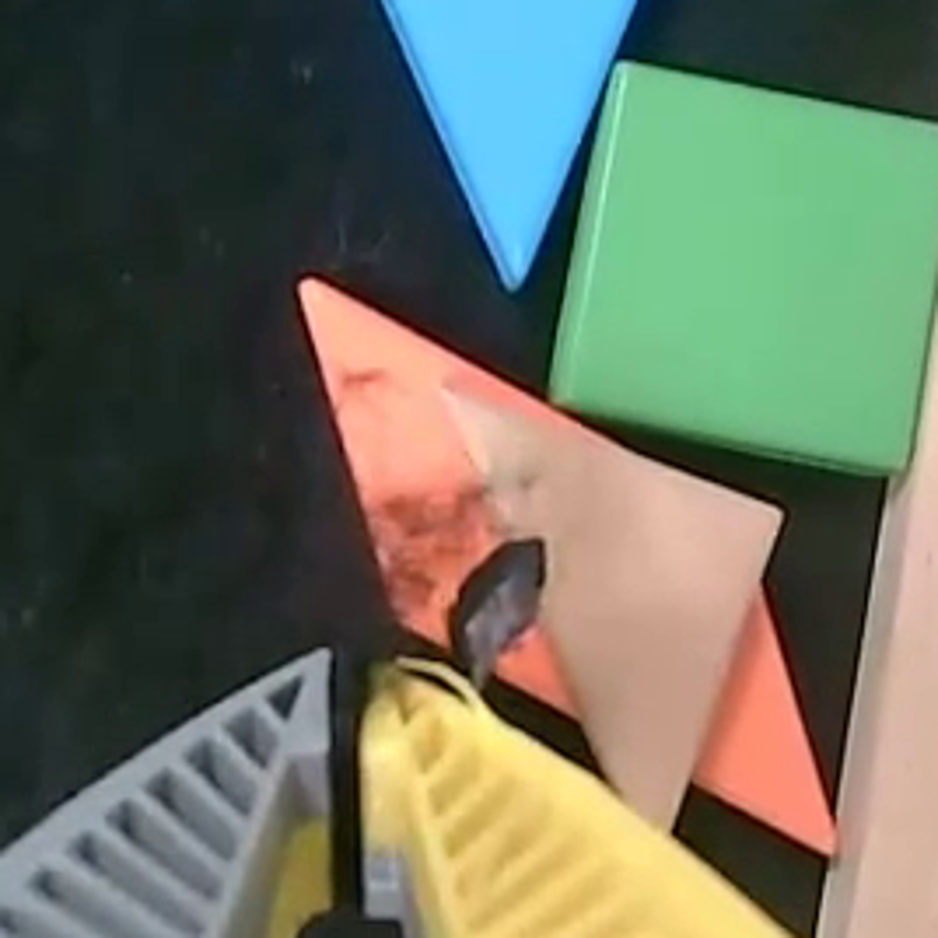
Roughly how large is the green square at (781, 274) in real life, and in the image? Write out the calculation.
Physical size ≈ 3.5 cm
Edges: (579, 234), (933, 305)
Size in pixels = √((933 - 579)² + (305 - 234)²) = 361 px
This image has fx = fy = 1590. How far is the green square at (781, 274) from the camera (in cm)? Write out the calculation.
Depth = focal length × physical size / size in pixels = 1590 × 3.5 / 361 = 15.4 cm
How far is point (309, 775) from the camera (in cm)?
11.9
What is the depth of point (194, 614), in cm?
15.4
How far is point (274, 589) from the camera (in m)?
0.15
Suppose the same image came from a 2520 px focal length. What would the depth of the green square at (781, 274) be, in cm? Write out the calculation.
Depth = focal length × physical size / size in pixels = 2520 × 3.5 / 361 = 24.4 cm
